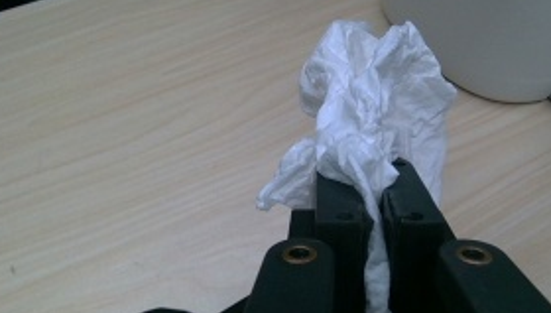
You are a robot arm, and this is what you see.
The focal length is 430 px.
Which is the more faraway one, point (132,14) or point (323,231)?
point (132,14)
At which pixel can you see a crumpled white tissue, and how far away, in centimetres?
(374,103), 10.5 centimeters
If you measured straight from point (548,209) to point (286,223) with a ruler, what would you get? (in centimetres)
14.1 centimeters
